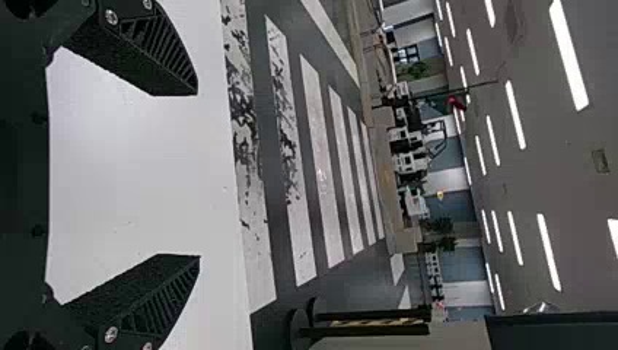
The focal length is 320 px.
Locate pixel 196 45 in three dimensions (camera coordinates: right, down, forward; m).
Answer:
(-0.196, -0.213, 0.524)

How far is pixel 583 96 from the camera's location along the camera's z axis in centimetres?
326.6

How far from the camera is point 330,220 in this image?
3347 mm

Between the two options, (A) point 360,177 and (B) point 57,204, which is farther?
(A) point 360,177

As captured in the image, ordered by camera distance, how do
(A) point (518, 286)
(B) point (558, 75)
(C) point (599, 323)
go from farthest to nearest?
(A) point (518, 286)
(B) point (558, 75)
(C) point (599, 323)

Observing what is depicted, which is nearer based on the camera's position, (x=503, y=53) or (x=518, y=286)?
(x=503, y=53)

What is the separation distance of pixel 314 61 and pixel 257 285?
2.85 m

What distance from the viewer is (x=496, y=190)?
28.590 feet

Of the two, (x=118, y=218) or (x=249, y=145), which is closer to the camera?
(x=118, y=218)

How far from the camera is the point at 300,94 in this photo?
126.12 inches

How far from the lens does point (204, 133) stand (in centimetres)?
50.4

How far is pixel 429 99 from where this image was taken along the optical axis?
6.23 m

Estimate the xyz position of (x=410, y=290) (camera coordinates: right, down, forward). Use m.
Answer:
(2.552, 3.114, 8.365)

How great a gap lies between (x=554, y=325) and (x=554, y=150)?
4.07 meters

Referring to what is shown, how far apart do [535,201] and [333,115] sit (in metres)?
4.06

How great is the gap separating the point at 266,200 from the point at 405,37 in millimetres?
15183

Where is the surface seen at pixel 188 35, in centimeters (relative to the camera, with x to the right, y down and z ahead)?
(-20.6, -22.7, 51.8)

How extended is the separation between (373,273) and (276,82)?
338.2 centimetres

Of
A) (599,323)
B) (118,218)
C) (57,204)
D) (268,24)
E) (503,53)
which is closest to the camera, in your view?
(57,204)

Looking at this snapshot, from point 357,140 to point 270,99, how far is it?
310.5cm

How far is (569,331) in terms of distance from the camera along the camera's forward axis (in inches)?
44.44

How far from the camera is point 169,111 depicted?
0.44 m

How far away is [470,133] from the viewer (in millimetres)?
11108
